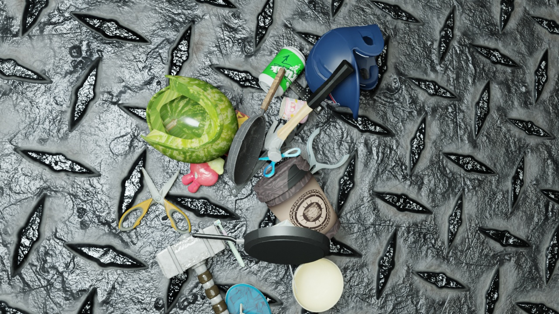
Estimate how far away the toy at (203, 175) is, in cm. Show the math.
Opposite edges: (181, 180), (224, 162)
Physical size across the view ≈ 13.2 cm
Size in pixels = √((224 − 181)² + (180 − 162)²) = 47 px
Focal length ≈ 400 px
Distance from the camera = focal length × physical size / size in pixels = 400 × 13.2 / 47 = 112.3 cm
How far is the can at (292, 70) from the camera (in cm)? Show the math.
Opposite edges: (299, 50), (265, 91)
Physical size across the view ≈ 15.9 cm
Size in pixels = √((299 − 265)² + (91 − 50)²) = 53 px
Distance from the camera = focal length × physical size / size in pixels = 400 × 15.9 / 53 = 120.0 cm
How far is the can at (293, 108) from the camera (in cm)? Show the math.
Opposite edges: (279, 109), (308, 114)
Physical size across the view ≈ 8.6 cm
Size in pixels = √((308 − 279)² + (114 − 109)²) = 29 px
Distance from the camera = focal length × physical size / size in pixels = 400 × 8.6 / 29 = 118.6 cm
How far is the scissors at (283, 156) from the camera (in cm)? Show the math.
Opposite edges: (258, 160), (299, 148)
Physical size across the view ≈ 12.0 cm
Size in pixels = √((299 − 258)² + (160 − 148)²) = 43 px
Distance from the camera = focal length × physical size / size in pixels = 400 × 12.0 / 43 = 111.6 cm
